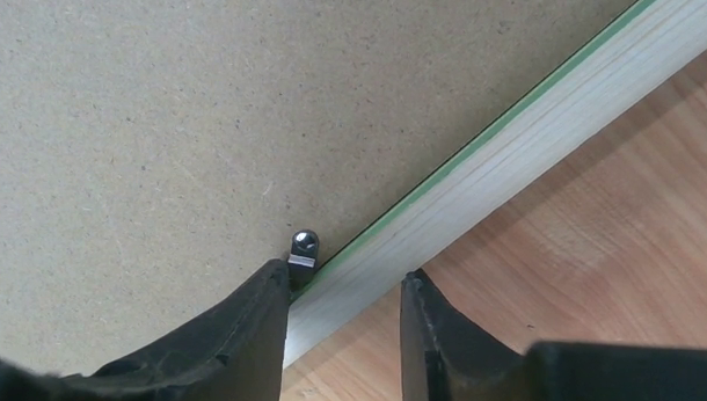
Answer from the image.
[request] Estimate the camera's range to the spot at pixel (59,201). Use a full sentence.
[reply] The spot at pixel (59,201) sits 155 mm from the camera.
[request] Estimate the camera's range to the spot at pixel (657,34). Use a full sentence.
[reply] The spot at pixel (657,34) sits 102 mm from the camera.
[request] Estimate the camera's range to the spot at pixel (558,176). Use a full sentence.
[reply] The spot at pixel (558,176) sits 136 mm from the camera.
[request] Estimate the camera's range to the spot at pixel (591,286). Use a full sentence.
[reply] The spot at pixel (591,286) sits 146 mm from the camera.
